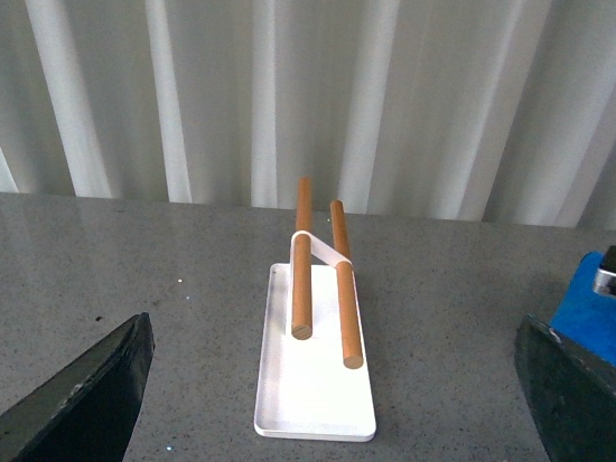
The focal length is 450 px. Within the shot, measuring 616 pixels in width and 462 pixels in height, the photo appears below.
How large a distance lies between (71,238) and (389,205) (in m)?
0.500

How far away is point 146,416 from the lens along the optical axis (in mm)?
391

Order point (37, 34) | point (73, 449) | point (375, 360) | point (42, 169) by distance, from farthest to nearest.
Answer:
1. point (42, 169)
2. point (37, 34)
3. point (375, 360)
4. point (73, 449)

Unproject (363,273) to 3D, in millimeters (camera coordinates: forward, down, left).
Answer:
(612, 58, -75)

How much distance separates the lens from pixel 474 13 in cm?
59.9

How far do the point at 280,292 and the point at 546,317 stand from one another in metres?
0.328

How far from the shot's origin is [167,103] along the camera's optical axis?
650mm

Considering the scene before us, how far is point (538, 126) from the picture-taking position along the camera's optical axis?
69.0 cm

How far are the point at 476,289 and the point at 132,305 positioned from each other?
1.433 feet

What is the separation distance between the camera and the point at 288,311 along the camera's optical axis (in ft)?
1.721

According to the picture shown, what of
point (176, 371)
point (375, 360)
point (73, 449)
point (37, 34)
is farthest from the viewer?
point (37, 34)

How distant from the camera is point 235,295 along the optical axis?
547 mm

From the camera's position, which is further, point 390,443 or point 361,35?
point 361,35

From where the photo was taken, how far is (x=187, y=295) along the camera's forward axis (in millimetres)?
541

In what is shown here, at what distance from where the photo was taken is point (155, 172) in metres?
0.760

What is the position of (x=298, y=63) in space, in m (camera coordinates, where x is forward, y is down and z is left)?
(0.622, -0.232, 0.014)

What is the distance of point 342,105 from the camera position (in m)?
0.675

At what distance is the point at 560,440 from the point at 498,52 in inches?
24.45

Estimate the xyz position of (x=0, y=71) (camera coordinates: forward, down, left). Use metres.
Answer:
(0.650, -0.241, 0.461)

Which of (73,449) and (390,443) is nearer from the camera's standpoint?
(73,449)

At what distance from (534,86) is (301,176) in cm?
36.3

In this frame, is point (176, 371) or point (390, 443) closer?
point (390, 443)

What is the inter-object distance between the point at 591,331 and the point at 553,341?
0.390m
